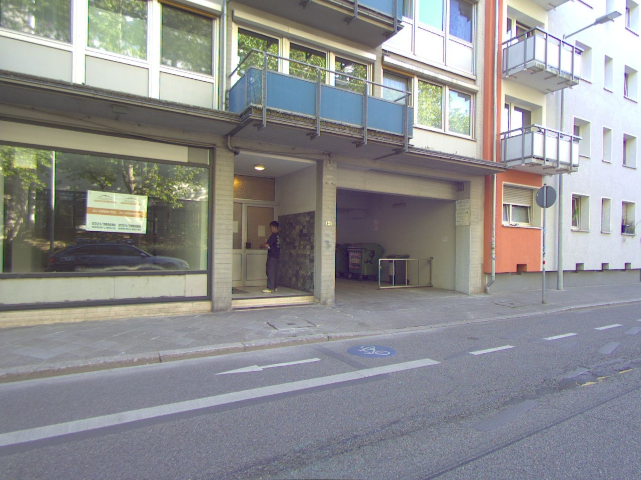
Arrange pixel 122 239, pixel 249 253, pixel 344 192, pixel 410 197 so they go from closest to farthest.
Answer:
pixel 249 253 < pixel 410 197 < pixel 344 192 < pixel 122 239

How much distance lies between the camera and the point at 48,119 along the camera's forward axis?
6.80m

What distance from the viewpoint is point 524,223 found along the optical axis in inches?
522

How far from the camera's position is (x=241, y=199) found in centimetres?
1099

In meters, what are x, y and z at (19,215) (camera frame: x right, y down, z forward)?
(-8.19, -0.64, 10.71)

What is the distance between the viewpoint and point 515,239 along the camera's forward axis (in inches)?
512

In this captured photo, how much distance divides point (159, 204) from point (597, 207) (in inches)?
675

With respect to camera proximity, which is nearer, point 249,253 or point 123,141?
point 123,141

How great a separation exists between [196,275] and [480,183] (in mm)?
8988

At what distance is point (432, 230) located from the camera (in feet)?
44.5

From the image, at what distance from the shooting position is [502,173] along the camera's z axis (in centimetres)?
1264

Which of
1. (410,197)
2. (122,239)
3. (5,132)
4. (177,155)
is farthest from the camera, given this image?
(122,239)

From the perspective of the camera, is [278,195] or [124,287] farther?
[278,195]

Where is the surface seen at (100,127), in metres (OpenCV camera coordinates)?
(-3.98, -1.96, 7.15)

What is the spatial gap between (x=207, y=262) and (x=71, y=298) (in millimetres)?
2451

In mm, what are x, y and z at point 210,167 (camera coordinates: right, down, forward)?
(-2275, -1434, 8147)

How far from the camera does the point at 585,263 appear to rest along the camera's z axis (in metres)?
15.3

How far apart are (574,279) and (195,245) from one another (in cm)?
1424

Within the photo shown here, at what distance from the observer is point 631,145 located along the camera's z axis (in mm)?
17195

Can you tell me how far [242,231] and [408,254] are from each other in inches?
256

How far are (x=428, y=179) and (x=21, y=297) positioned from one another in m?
10.2

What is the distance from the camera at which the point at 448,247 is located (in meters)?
12.9

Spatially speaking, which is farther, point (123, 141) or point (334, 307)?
point (334, 307)
